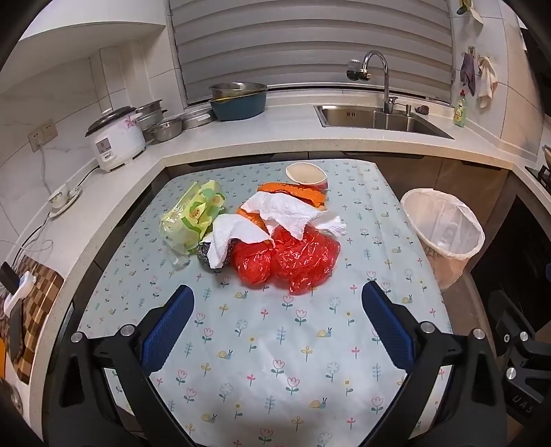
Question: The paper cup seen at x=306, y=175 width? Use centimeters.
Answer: 4.9 centimeters

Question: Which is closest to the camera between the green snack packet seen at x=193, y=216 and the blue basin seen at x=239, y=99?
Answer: the green snack packet

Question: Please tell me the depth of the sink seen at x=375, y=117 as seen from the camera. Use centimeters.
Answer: 92.2 centimeters

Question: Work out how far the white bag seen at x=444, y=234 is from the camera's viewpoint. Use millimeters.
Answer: 492 millimeters

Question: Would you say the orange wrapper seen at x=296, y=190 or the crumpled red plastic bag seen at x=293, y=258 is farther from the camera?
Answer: the orange wrapper

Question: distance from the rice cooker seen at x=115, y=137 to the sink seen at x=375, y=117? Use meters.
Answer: 1.211 meters

